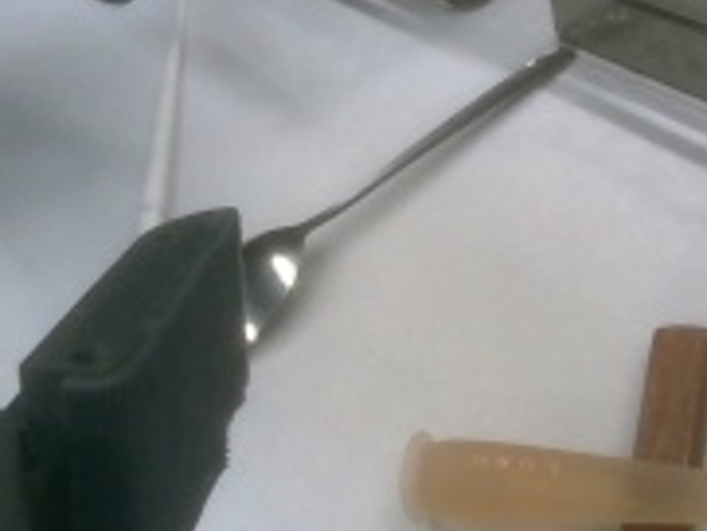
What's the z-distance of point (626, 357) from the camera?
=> 9 inches
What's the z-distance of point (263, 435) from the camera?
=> 9 inches
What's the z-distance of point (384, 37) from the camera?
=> 14 inches
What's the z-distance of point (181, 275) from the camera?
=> 3 inches
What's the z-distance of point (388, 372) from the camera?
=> 9 inches
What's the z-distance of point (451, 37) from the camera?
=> 14 inches
